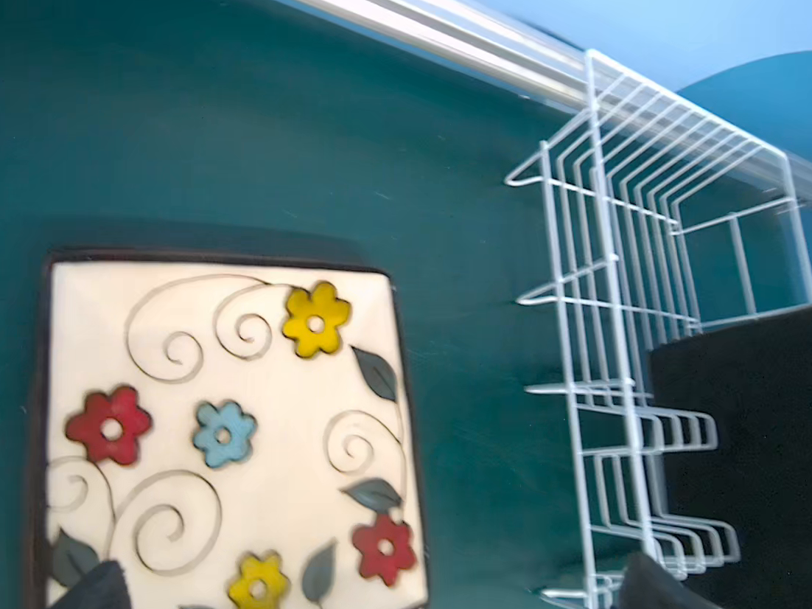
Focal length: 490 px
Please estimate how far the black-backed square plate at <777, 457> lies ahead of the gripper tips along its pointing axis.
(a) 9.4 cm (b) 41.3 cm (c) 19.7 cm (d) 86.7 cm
c
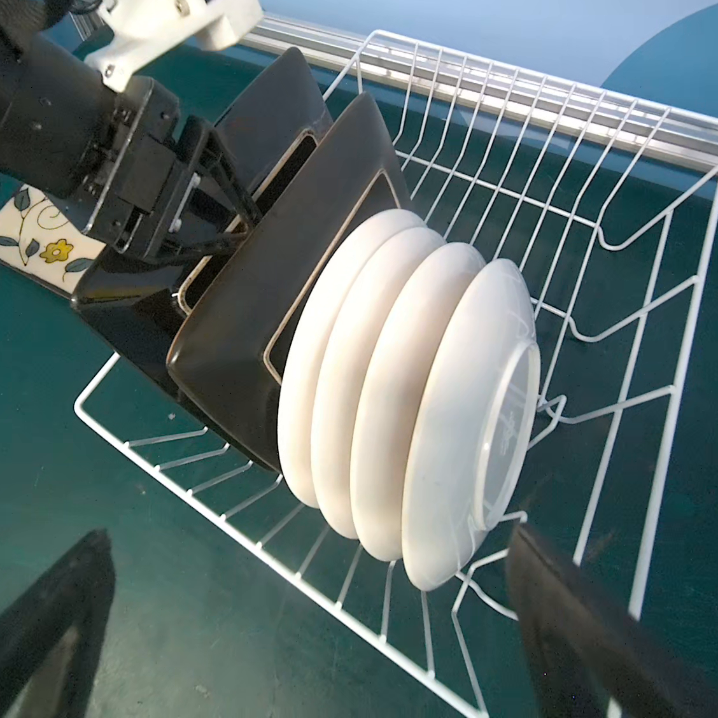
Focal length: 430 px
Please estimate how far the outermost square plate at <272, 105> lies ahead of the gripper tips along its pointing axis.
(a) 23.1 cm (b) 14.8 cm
a
